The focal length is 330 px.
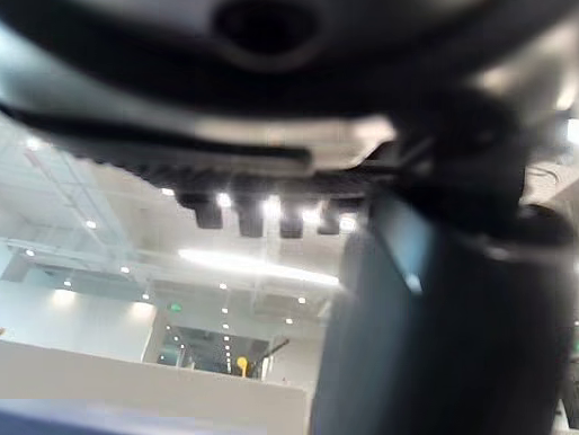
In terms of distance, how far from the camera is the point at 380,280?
0.055 metres

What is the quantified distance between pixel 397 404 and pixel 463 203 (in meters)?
0.031

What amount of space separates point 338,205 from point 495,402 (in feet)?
0.154

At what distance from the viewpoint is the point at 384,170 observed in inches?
2.29

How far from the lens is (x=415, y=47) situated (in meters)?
0.048

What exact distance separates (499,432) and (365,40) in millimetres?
54

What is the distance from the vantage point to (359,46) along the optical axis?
48mm

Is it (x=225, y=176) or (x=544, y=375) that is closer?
(x=544, y=375)

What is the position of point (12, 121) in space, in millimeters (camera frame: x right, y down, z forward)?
(-44, -15, 53)

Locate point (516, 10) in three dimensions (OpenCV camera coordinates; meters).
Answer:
(0.028, -0.025, 0.045)

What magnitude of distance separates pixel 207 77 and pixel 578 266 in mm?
56

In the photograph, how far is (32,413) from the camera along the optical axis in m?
0.087

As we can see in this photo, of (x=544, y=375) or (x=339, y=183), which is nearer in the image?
(x=544, y=375)

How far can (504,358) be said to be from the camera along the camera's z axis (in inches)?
1.66

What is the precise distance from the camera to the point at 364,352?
5.4 cm

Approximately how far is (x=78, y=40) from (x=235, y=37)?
2.1 cm

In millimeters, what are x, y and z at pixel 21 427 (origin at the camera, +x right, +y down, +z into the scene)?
(-74, 58, 84)

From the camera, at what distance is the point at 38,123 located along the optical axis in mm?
52

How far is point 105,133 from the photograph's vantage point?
5.3 cm
